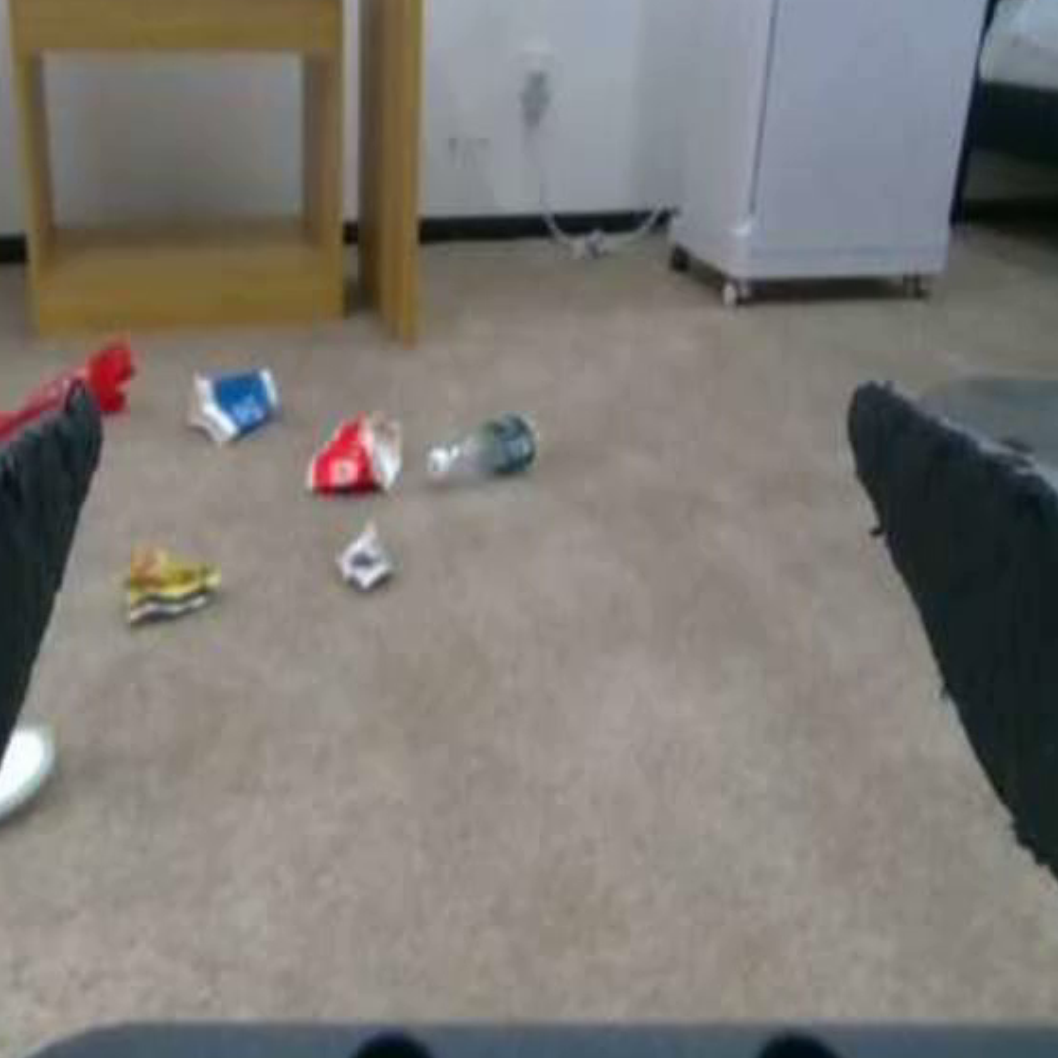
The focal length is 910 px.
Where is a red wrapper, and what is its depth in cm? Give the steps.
Location: (362, 460)
Edge pixels: (317, 454), (400, 454)
Span in pixels = 400 - 317 = 83 px
Real span ≈ 11.4 cm
Depth = focal length * real span / span in pixels = 910 * 11.4 / 83 = 125.0 cm
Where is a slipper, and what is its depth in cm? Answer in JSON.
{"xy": [35, 769], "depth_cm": 75.1}
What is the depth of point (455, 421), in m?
1.420
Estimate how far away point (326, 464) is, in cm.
121.6
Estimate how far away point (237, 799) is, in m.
0.767
